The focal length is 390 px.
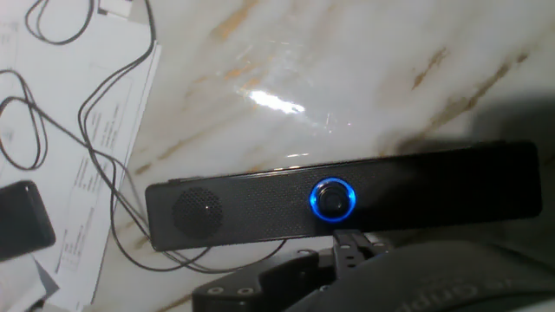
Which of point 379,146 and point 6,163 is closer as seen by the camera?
point 379,146

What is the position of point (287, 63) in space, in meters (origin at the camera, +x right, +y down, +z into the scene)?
(0.004, -0.089, 0.369)

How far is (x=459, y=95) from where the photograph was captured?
1.160 ft

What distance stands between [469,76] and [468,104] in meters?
0.024

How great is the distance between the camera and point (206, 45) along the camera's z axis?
377 mm

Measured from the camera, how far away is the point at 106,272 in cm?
41.3

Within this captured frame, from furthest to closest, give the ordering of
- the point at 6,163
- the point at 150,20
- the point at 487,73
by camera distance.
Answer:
1. the point at 6,163
2. the point at 150,20
3. the point at 487,73

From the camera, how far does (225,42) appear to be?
1.229ft

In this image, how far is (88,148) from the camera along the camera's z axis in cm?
40.0

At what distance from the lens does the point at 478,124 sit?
1.162 feet

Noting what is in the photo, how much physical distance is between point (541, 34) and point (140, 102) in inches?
14.68

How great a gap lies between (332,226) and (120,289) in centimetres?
24.4

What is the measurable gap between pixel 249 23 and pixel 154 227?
20.4 cm

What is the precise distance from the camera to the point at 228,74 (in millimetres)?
378

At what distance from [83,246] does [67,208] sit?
43 mm

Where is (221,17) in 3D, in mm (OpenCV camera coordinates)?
(-58, -133, 372)

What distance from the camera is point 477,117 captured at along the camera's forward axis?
35.4cm

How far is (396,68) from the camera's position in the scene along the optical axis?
358 millimetres

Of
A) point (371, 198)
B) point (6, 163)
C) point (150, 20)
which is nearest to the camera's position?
point (371, 198)

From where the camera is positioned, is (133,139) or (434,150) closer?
(434,150)

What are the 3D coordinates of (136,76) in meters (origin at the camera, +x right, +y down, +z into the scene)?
(-0.144, -0.080, 0.388)

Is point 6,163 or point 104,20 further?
point 6,163

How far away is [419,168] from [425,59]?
0.359 feet
